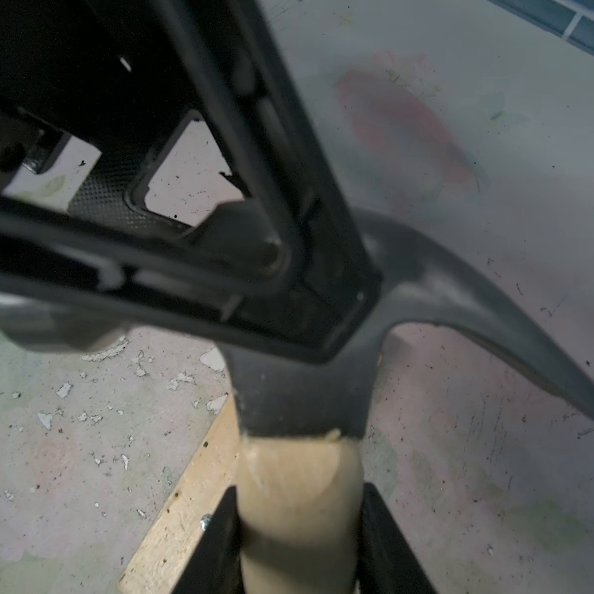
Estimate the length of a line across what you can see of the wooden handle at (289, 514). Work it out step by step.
Real span ≈ 2.8 cm
Opposite edges: (239, 514), (359, 514)
Span in the image = 359 - 239 = 120 px
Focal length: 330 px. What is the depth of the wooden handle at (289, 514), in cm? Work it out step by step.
Distance from the camera = focal length × real span / span in the image = 330 × 2.8 / 120 = 7.7 cm
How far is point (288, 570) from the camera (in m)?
0.08
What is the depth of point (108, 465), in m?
0.26
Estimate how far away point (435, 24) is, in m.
0.36
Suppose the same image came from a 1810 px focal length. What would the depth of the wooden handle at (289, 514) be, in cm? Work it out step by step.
Distance from the camera = focal length × real span / span in the image = 1810 × 2.8 / 120 = 42.2 cm
